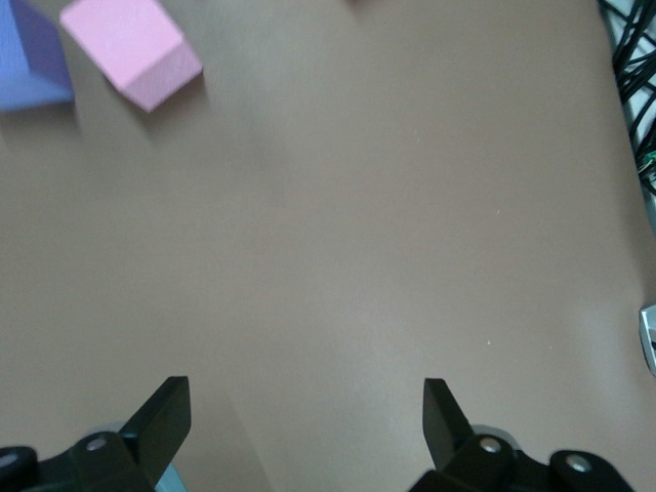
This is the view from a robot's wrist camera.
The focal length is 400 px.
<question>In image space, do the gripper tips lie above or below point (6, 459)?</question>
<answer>above</answer>
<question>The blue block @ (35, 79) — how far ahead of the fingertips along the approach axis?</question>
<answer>14.0 cm</answer>
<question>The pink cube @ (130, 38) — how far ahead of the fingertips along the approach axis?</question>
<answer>13.3 cm</answer>
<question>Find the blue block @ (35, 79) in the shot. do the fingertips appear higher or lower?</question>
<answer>lower</answer>
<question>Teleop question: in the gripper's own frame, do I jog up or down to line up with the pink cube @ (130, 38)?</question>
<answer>up</answer>
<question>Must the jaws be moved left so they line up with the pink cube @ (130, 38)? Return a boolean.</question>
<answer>true</answer>
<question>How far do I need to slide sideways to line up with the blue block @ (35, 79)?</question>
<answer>left 20.7 cm</answer>
